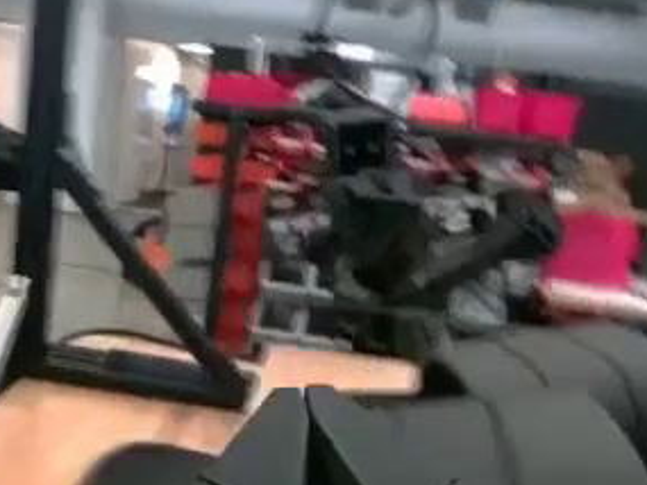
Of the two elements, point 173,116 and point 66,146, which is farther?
point 173,116

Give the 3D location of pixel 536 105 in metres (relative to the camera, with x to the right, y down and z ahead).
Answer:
(0.598, -0.389, 2.224)

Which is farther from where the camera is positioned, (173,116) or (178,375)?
(173,116)

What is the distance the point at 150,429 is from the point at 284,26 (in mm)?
4228

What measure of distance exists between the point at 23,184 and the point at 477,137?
1728 mm

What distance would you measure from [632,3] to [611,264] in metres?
2.697

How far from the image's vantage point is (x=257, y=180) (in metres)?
2.447

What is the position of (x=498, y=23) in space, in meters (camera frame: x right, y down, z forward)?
(0.993, -1.271, 4.530)

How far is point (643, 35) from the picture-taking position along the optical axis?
14.813 ft

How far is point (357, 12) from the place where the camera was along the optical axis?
457.8 centimetres

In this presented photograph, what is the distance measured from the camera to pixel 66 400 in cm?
66.8

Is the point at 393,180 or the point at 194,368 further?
the point at 194,368

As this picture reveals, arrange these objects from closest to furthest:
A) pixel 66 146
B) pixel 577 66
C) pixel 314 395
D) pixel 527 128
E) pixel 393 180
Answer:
pixel 314 395, pixel 393 180, pixel 66 146, pixel 527 128, pixel 577 66

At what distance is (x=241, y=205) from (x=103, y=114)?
2.507 meters

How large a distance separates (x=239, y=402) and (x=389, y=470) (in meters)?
0.654

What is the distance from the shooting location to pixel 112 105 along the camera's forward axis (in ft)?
15.093

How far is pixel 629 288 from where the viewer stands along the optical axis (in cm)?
238.8

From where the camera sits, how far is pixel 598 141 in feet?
14.045

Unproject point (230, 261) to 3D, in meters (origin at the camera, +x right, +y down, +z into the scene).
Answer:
(-0.325, 0.067, 2.491)

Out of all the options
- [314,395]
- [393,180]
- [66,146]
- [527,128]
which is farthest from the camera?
[527,128]

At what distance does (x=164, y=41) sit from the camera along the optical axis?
15.001 ft

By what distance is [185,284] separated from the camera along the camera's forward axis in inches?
104.31

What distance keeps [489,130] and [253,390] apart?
1.667 metres
